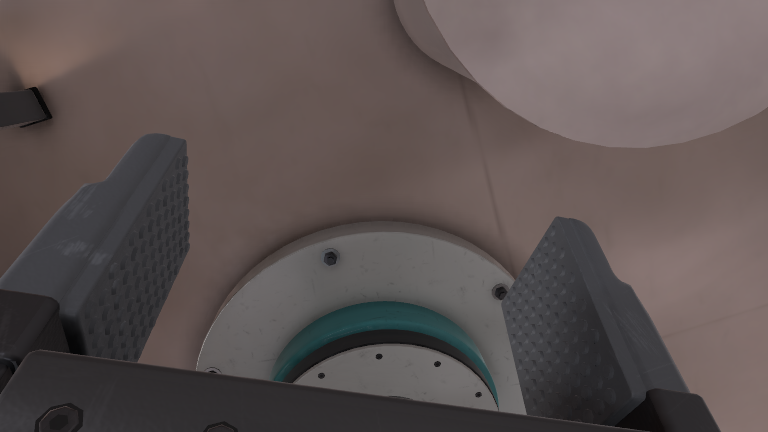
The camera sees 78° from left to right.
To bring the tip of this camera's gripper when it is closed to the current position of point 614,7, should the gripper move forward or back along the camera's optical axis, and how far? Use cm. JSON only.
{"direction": "forward", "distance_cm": 11.4}

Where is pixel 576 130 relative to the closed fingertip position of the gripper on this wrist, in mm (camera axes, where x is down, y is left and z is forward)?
(-54, -116, 143)

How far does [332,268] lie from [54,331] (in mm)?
568

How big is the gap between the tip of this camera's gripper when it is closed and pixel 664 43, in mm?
221

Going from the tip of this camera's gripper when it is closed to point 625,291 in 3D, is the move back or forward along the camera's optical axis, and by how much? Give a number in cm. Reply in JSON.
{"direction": "back", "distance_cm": 2.3}

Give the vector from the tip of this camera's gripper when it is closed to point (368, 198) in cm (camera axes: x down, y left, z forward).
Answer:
(-2.9, 1.7, 52.8)

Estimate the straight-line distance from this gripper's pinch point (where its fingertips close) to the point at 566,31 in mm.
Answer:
186

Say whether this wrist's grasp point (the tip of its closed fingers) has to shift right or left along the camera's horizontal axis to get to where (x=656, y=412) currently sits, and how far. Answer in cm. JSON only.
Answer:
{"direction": "right", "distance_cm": 5.3}

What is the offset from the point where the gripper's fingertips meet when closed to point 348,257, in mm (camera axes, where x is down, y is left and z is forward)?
(51, 43, 503)

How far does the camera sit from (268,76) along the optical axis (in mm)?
598

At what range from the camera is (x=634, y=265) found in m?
0.731

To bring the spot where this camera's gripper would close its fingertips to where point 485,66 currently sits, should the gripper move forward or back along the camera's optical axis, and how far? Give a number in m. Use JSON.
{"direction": "forward", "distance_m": 0.126}

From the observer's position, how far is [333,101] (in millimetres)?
614

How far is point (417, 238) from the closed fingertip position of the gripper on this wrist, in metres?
0.507

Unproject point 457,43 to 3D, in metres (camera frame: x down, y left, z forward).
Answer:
(-0.093, -0.039, 0.254)

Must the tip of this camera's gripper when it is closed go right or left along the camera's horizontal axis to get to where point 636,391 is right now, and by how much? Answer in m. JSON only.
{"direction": "right", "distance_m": 0.052}

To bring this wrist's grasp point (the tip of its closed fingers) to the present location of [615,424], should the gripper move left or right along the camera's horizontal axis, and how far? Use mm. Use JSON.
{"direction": "right", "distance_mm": 51}

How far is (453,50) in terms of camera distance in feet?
0.843

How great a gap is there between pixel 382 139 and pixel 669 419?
57.2 cm

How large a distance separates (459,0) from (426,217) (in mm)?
447
